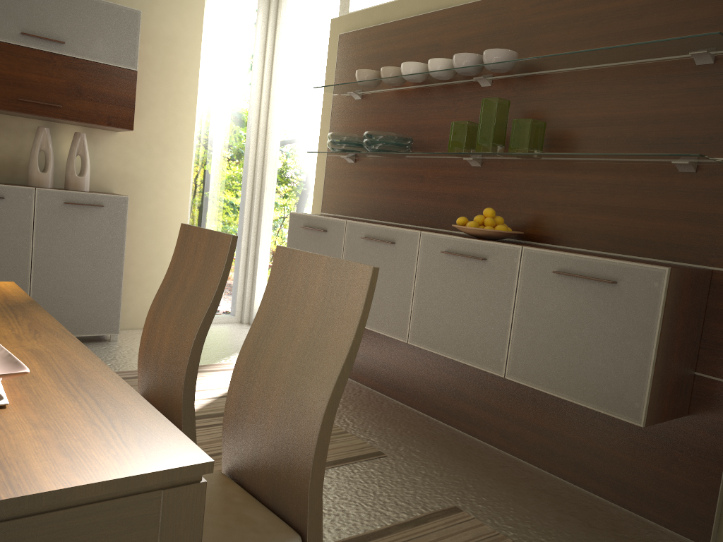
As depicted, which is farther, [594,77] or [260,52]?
[260,52]

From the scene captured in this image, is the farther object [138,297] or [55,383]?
[138,297]

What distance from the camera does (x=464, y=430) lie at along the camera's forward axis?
3.30 metres

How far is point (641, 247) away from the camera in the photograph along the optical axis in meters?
2.57

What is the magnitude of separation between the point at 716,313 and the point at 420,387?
65.0 inches

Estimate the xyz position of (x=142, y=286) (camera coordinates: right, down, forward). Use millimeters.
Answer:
(-1664, 121, 4768)

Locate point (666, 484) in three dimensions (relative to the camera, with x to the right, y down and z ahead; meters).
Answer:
(1.20, 0.84, 2.47)

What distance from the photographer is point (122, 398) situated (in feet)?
3.28

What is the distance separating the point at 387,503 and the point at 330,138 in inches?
86.2

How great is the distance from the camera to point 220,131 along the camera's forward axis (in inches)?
200

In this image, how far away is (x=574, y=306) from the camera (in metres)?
2.42

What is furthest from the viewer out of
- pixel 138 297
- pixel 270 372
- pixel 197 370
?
pixel 138 297

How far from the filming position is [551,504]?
8.44ft

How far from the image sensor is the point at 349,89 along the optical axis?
3.92 m

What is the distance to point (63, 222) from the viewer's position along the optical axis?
4.04 m

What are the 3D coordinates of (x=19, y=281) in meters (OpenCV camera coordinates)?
(-2.15, 0.06, 3.93)

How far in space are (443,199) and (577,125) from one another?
86 centimetres

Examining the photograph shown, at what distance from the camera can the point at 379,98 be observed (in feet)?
12.8

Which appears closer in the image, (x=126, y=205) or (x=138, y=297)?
(x=126, y=205)

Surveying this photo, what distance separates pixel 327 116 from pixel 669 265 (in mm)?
2707

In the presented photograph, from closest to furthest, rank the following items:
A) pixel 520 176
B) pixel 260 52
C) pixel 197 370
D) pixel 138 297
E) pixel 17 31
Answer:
pixel 197 370 → pixel 520 176 → pixel 17 31 → pixel 138 297 → pixel 260 52

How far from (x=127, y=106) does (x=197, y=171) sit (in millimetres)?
926

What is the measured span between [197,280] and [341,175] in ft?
8.25
